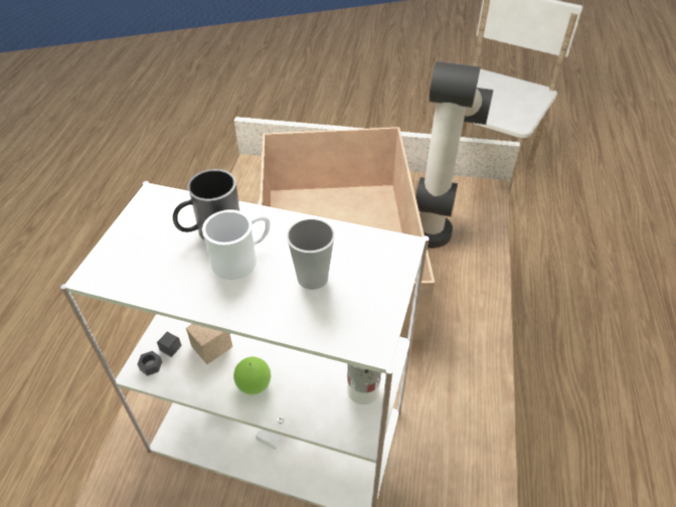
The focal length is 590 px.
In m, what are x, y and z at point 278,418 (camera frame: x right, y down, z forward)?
(-0.104, 0.287, 1.019)

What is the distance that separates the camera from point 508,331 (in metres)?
1.508

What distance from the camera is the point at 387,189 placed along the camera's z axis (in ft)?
6.165

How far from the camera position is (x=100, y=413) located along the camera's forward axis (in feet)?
7.031

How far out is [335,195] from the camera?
186.0 cm

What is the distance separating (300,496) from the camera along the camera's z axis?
120.6 centimetres

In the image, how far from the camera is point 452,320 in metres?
1.531

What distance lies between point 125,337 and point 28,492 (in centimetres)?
66.3

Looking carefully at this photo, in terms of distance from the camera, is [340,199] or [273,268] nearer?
[273,268]

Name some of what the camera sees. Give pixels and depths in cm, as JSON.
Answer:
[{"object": "cube", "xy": [169, 344], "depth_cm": 109.3}, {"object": "box", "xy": [208, 342], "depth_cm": 106.3}, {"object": "block", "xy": [269, 439], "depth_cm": 126.9}, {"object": "mug", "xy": [236, 252], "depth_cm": 84.4}]

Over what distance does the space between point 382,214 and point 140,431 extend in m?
0.943

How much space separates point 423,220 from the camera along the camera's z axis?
168.1 centimetres

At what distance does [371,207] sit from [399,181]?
13.1cm

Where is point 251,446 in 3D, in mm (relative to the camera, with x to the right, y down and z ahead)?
(-188, 421, 1279)

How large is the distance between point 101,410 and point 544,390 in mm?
1652

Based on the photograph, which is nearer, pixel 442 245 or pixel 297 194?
pixel 442 245

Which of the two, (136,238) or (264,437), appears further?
(264,437)

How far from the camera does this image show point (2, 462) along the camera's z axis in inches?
79.18
